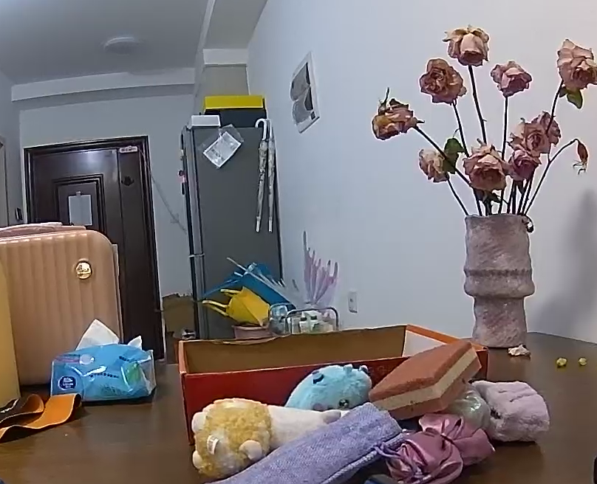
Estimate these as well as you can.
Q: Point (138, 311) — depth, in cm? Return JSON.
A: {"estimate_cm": 488.2}
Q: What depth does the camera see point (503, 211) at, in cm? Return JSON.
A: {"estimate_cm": 97.4}
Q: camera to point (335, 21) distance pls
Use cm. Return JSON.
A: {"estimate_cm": 225.6}
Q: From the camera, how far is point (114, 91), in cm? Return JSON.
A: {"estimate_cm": 480.9}
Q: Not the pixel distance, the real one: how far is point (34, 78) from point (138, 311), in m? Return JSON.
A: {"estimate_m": 2.367}
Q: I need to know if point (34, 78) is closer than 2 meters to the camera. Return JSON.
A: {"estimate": false}
